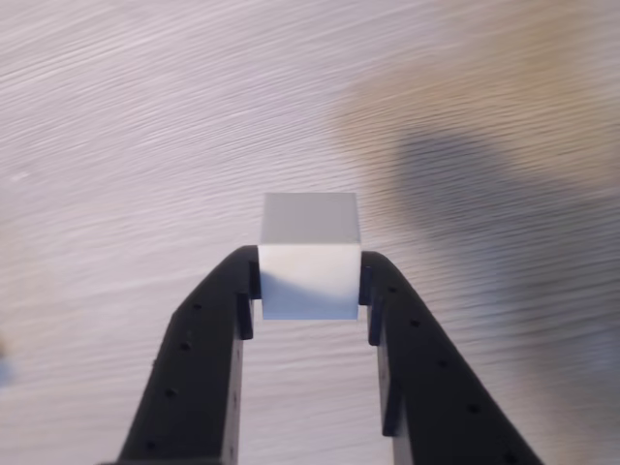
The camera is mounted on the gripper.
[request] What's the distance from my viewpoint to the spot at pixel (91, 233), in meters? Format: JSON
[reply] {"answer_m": 0.213}
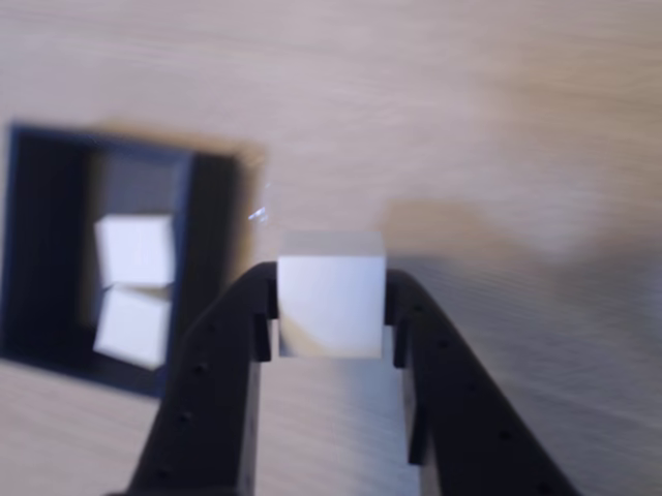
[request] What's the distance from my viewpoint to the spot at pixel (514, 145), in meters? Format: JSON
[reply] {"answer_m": 0.171}
